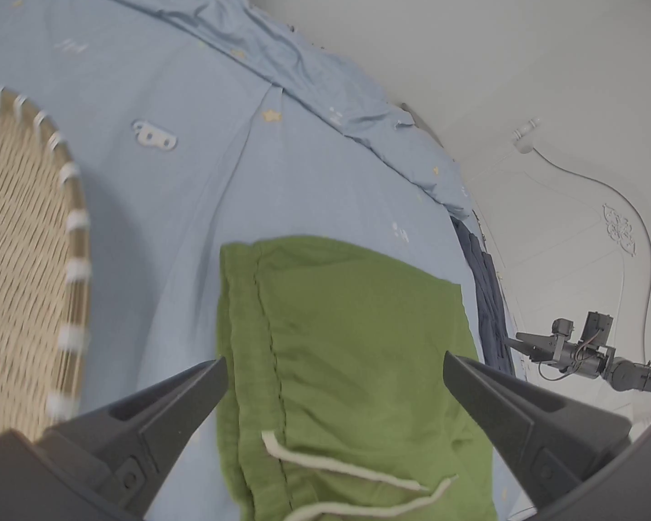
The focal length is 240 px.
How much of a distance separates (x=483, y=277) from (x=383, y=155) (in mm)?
488

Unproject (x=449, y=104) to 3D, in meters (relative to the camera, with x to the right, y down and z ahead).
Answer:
(0.848, -1.058, 1.285)

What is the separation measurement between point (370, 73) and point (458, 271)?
1.295 metres

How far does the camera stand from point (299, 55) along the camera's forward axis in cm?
38.1

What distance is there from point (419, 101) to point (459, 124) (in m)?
0.341

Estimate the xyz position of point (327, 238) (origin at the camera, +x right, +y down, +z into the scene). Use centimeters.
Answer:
(0.2, -2.5, 26.6)

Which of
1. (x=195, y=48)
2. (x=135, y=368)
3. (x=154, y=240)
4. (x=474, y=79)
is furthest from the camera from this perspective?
(x=474, y=79)

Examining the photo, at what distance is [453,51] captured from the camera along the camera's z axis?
0.978m

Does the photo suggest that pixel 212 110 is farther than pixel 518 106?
No

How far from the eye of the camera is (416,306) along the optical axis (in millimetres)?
309

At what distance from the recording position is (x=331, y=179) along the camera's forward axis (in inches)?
13.79

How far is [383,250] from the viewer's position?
35.9 cm

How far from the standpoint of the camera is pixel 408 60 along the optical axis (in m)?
1.064

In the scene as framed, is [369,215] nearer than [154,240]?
No

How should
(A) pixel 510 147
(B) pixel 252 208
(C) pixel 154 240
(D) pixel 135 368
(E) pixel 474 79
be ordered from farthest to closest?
(E) pixel 474 79 → (A) pixel 510 147 → (B) pixel 252 208 → (C) pixel 154 240 → (D) pixel 135 368

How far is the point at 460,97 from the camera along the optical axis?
1.229 meters

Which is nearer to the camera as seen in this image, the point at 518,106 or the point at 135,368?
the point at 135,368

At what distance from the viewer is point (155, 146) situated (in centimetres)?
18.5

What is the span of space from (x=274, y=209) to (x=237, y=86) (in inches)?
9.26

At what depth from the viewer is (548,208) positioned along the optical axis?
2.455ft

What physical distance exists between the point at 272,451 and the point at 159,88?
1.231 ft

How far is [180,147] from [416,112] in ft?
5.387

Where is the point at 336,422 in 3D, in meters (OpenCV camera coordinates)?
(0.007, 0.123, 0.159)
